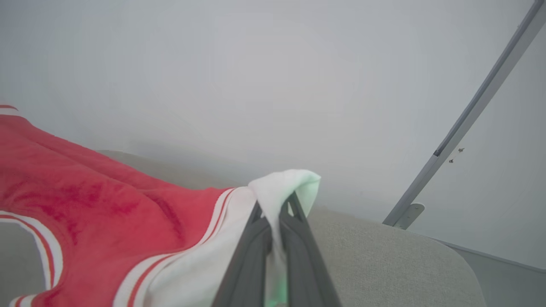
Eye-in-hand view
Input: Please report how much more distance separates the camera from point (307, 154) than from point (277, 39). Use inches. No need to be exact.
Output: About 6 inches
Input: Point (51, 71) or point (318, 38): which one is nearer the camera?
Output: Point (318, 38)
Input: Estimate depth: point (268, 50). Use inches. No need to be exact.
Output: About 17 inches
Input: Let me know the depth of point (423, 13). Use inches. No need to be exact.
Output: About 13 inches
